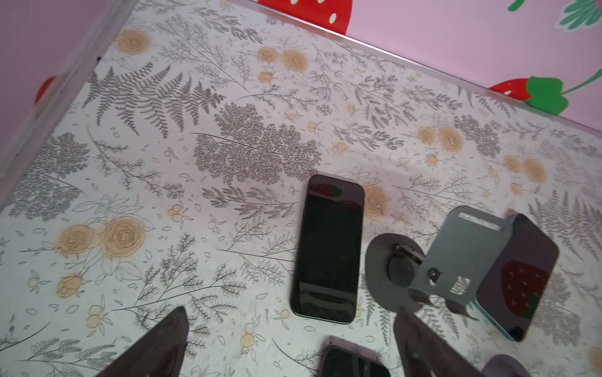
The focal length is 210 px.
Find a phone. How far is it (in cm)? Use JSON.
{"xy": [327, 271], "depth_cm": 22.5}
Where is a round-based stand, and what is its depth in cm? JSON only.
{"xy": [393, 254], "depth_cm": 24.5}
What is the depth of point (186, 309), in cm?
19.9
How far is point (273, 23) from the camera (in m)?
0.316
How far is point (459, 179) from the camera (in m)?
0.290
